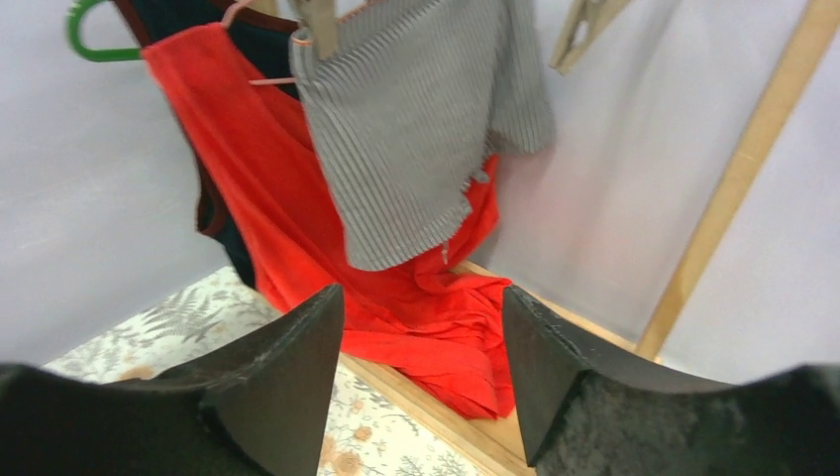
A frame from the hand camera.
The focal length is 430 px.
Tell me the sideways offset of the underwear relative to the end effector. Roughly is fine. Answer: 7 mm left.
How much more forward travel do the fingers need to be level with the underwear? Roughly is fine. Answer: Roughly 285 mm.
